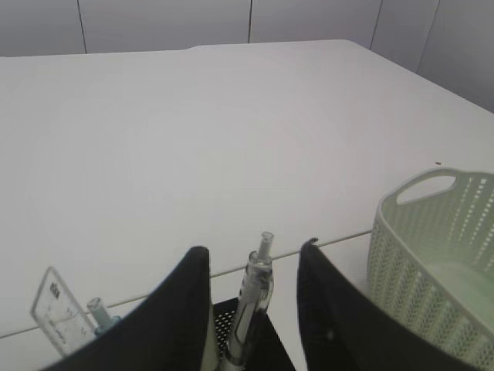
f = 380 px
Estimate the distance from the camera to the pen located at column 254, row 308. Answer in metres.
Around 0.163 m
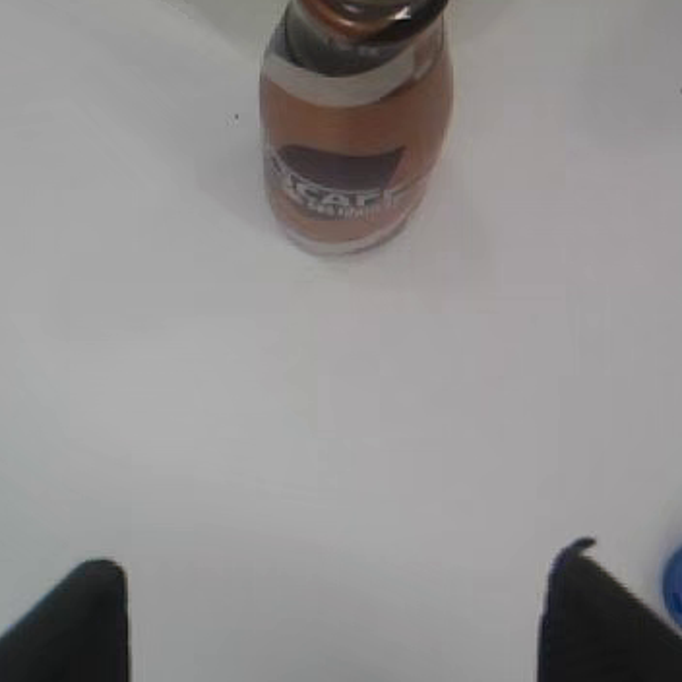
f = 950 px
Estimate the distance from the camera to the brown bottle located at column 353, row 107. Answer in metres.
Around 0.245 m
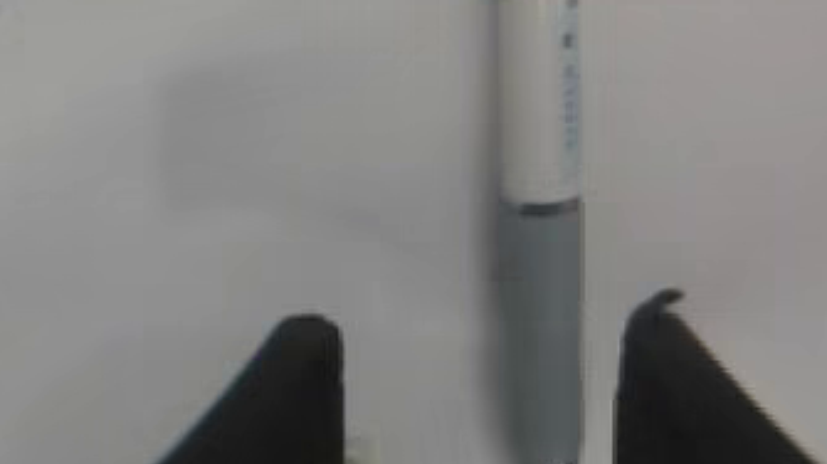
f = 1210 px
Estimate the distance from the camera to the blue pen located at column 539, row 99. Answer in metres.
Around 0.171 m
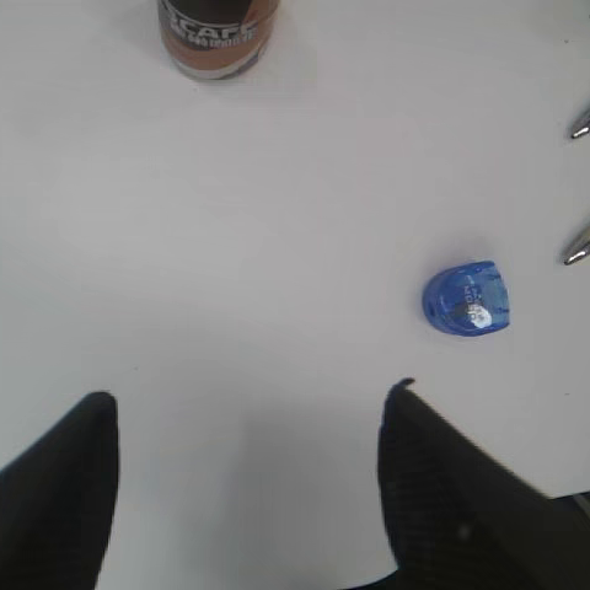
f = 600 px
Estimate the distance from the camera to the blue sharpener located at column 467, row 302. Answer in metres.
Around 0.305 m
